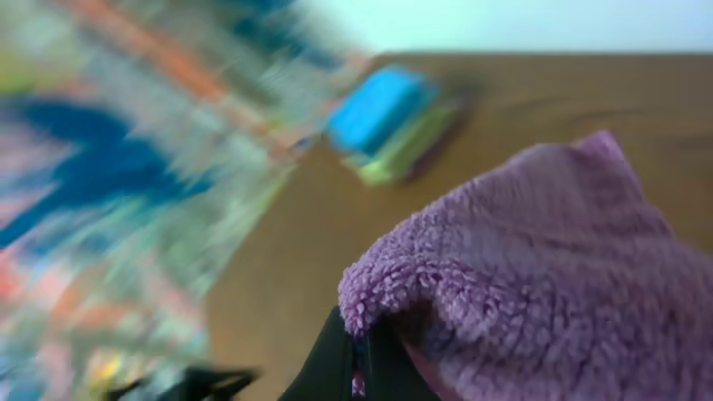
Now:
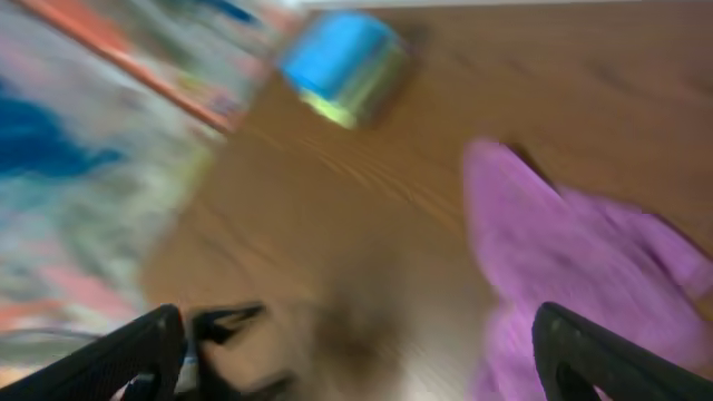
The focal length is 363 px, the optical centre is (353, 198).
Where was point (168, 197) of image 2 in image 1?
[246, 226]
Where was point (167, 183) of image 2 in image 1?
[246, 213]
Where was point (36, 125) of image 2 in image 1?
[148, 160]
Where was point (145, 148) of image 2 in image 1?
[230, 181]
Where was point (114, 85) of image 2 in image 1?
[208, 127]
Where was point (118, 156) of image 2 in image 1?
[209, 187]
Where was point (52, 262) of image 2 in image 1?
[151, 272]
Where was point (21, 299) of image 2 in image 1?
[128, 298]
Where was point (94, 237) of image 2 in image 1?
[183, 255]
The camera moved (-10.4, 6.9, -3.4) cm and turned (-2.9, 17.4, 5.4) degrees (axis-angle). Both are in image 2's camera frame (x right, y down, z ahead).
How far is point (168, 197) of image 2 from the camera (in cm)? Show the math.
Match in image 1: (246, 226)
Lens distortion: small
Without the rotation = (246, 226) rotated by (2.9, -17.4, -5.4) degrees = (114, 227)
Parallax in x = 114 − 168 = -54 px
Pixels from centre = 114 − 353 = -239 px
Depth = (focal length × move right − pixels from centre × move ahead) / parallax = (363 × (-10.4) − (-239) × (-3.4)) / (-54) = (-3775.2 − 812.6) / (-54) = -4587.8 / (-54) = 85.0 cm
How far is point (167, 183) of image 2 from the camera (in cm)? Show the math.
Match in image 1: (246, 213)
Lens distortion: small
Without the rotation = (246, 213) rotated by (2.9, -17.4, -5.4) degrees = (112, 213)
Parallax in x = 112 − 167 = -55 px
Pixels from centre = 112 − 353 = -241 px
Depth = (focal length × move right − pixels from centre × move ahead) / parallax = (363 × (-10.4) − (-241) × (-3.4)) / (-55) = (-3775.2 − 819.4) / (-55) = -4594.6 / (-55) = 83.5 cm
